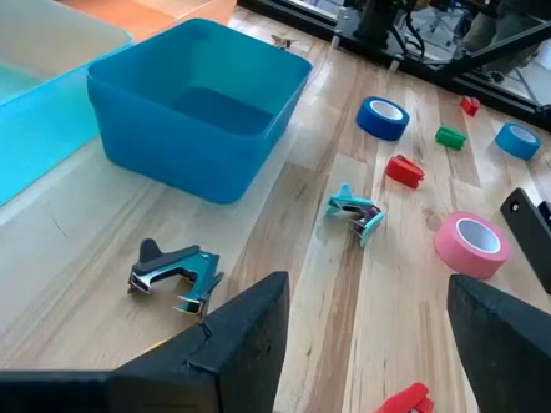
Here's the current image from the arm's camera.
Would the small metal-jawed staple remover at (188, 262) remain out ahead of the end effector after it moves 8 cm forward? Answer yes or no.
yes
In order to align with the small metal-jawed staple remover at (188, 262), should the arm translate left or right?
left
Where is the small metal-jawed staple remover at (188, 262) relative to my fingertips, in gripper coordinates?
9.9 cm left, 4.7 cm down and 12.5 cm forward
